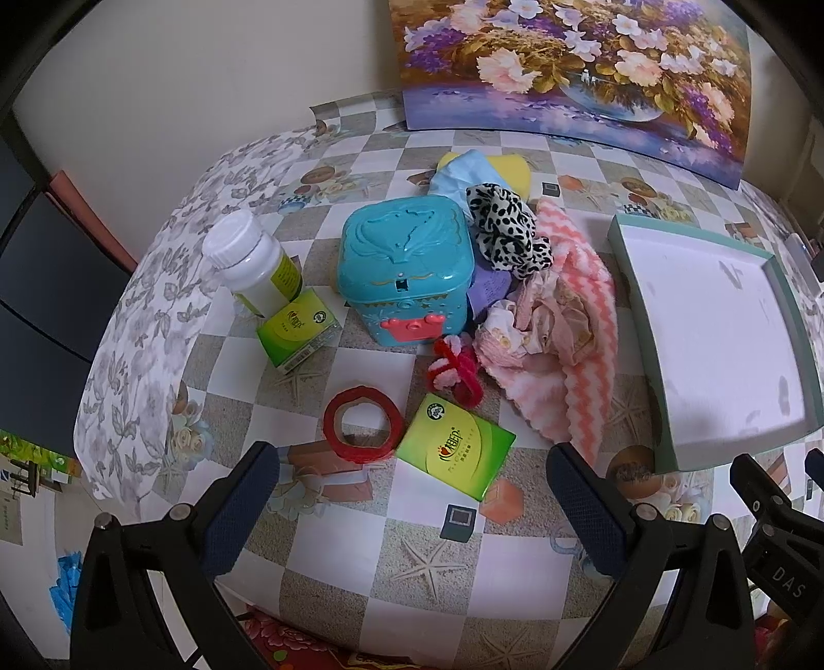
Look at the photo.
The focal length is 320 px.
Q1. If the white bottle near [252, 262] were shoved sideways into the light blue face mask, which side of the white bottle near [252, 262] would take the hit, right or left, as the camera sees it?
A1. right

Q2. Does the right side of the frame lie nearer to the pink zigzag towel near [582, 371] than the left side does?
A2. yes

Q3. From the camera's view, which side of the purple card near [490, 285] should you push, left or right, to slide it toward the white bottle near [252, 262]?
A3. right

